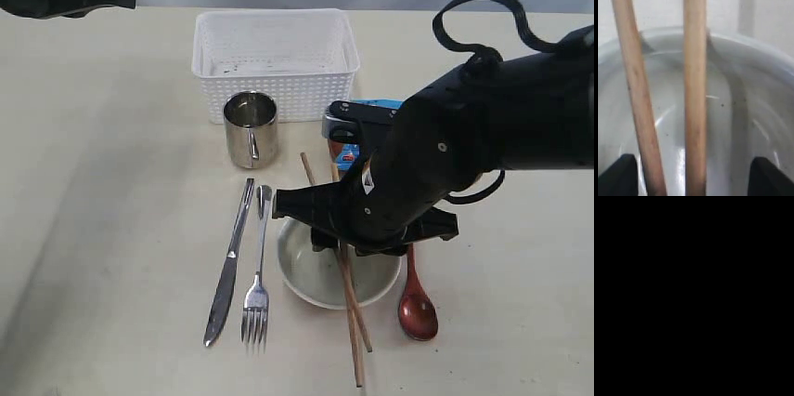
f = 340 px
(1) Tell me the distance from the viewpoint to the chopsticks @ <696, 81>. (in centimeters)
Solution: 10.8 cm.
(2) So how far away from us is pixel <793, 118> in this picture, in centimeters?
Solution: 13.9 cm.
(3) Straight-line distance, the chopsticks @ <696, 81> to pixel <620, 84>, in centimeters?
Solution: 4.4 cm.
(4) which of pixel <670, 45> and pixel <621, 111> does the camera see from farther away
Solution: Pixel <621, 111>.
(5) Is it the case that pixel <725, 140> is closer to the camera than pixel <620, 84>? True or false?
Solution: False.
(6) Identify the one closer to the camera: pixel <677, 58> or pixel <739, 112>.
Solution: Pixel <677, 58>.
